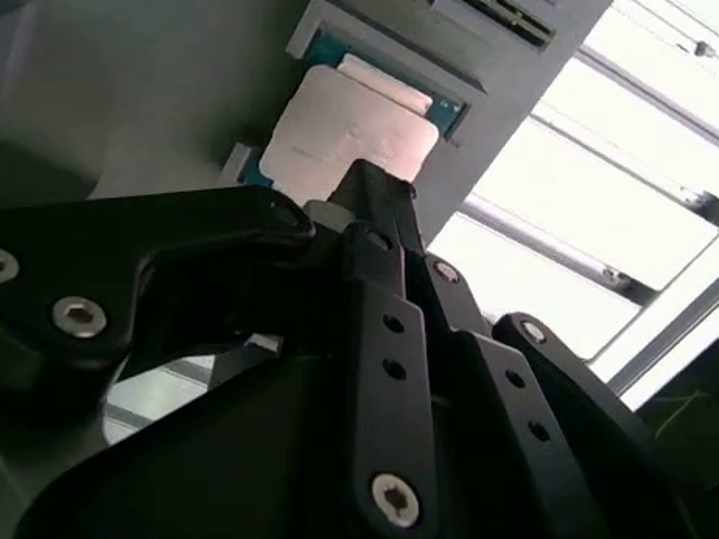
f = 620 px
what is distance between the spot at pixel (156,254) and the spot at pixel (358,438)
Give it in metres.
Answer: 0.040m
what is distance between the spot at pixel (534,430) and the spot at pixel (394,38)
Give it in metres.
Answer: 0.119m
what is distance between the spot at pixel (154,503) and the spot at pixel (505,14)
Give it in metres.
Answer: 0.134m
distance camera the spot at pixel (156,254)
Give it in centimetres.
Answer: 8.7cm
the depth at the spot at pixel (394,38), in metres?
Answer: 0.168m
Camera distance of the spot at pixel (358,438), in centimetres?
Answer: 6.9cm
